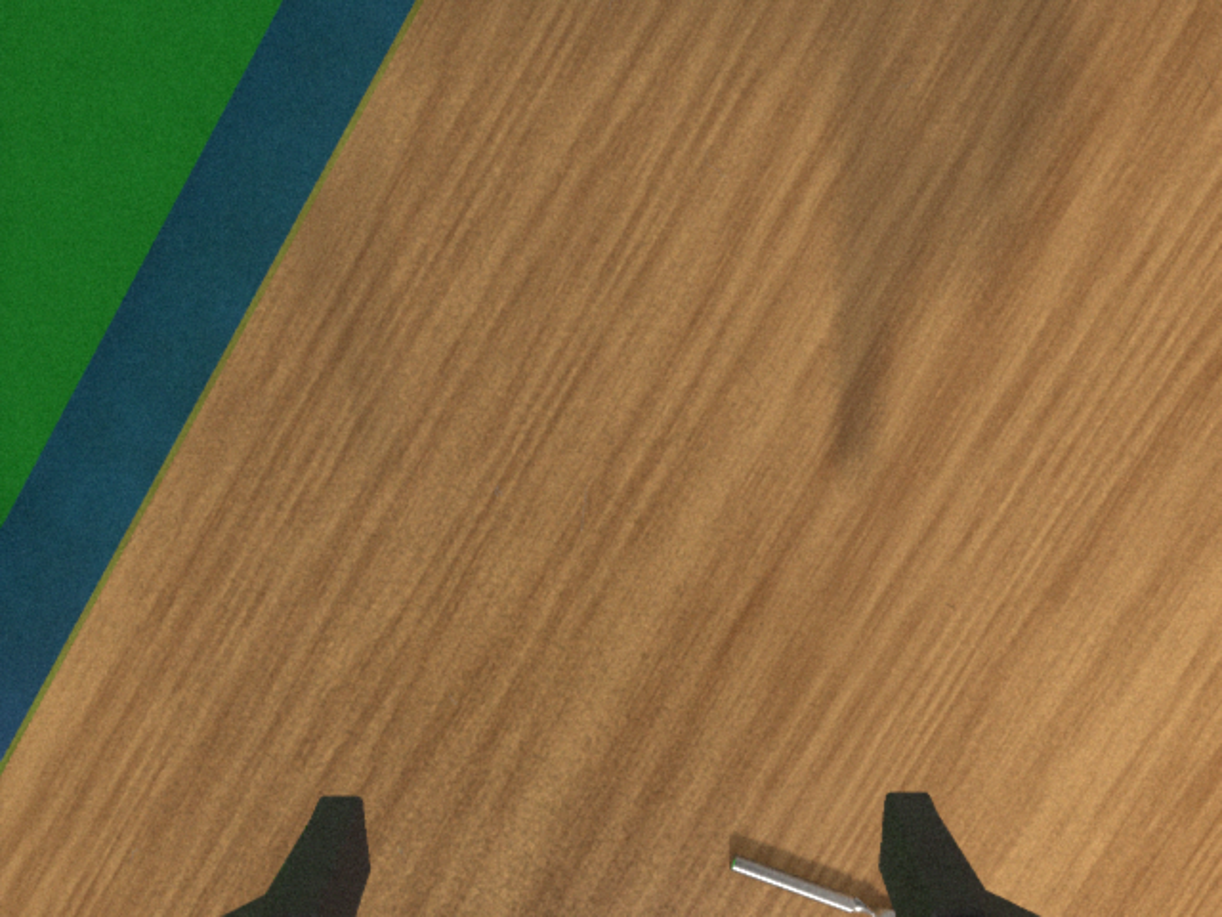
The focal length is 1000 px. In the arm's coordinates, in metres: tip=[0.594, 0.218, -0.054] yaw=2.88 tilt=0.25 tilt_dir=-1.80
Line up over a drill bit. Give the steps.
Drill bit: at (804, 887)
Spot straight below the gripper: (624, 739)
Gap right in the picture ≈ 0.033 m
Gap up in the picture ≈ -0.026 m
Picture right, in the arm's axes = (cos(yaw), sin(yaw)) = (cos(2.88), sin(2.88)) = (-0.966, 0.259)
Picture up, in the arm's axes = (-sin(yaw), cos(yaw)) = (-0.259, -0.966)
Move = gap right * picture right + gap up * picture up = 0.033 * (-0.966, 0.259) + (-0.026) * (-0.259, -0.966) = (-0.025, 0.034) m
New position = tip + move = (0.594, 0.218) + (-0.025, 0.034) = (0.569, 0.252) m
Length of the move = sqrt((-0.025)^2 + 0.034^2) = 0.042 m
Already lined up (within 0.02 m)? 0.042 >= 0.02, so no
